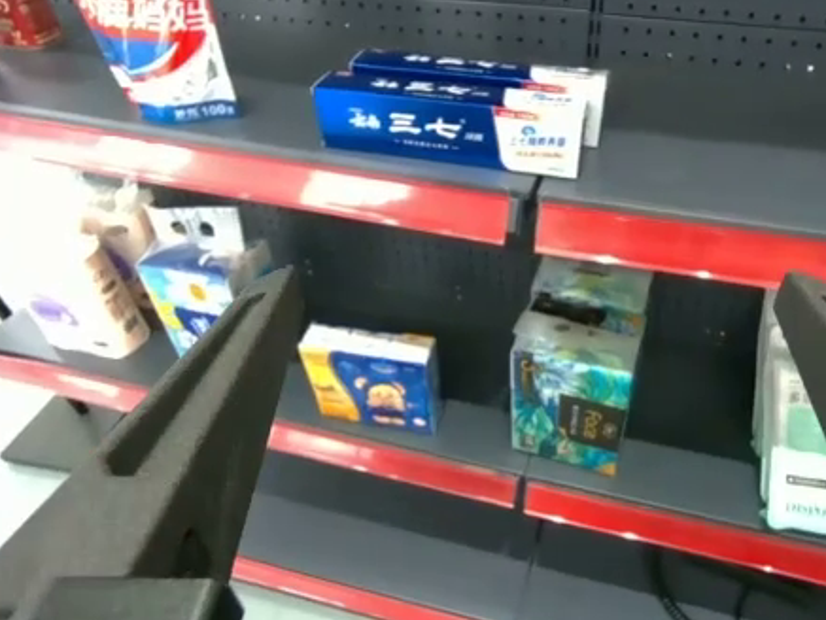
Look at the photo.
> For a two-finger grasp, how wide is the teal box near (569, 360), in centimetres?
12.9 cm.
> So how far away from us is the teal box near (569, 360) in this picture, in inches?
25.6 in.
